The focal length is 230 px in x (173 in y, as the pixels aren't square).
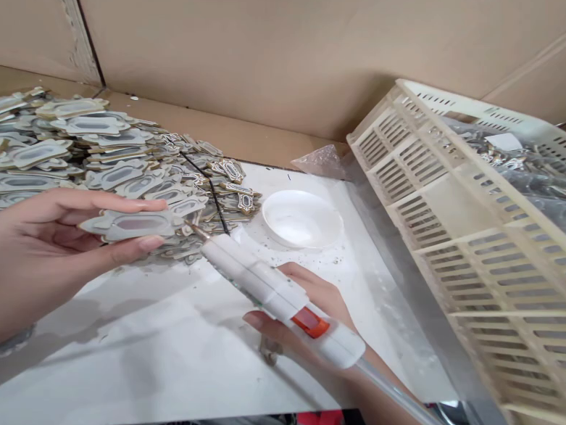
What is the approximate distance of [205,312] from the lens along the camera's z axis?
8.95 inches

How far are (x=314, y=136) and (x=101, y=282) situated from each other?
0.543 metres

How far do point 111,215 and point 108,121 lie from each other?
165 millimetres

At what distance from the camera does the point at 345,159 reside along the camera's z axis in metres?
0.500

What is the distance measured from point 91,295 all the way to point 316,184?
1.250 feet

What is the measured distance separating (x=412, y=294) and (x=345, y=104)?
0.464 meters

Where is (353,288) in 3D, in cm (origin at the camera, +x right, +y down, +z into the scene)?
(9.2, 13.3, 31.5)

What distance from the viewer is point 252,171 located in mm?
398

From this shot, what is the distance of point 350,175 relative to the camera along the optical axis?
1.572 feet

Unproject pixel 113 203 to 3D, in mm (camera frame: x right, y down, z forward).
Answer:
(-91, -7, 112)

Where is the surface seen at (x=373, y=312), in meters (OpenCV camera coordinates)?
(0.112, 0.167, 0.301)

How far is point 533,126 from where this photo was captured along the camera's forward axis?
1.673 feet

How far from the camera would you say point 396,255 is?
38.8cm

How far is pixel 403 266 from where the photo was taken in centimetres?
37.6

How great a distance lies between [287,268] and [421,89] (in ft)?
1.490

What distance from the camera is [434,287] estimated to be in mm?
295

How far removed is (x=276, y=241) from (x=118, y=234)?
221 millimetres

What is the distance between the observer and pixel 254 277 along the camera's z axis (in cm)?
12.2
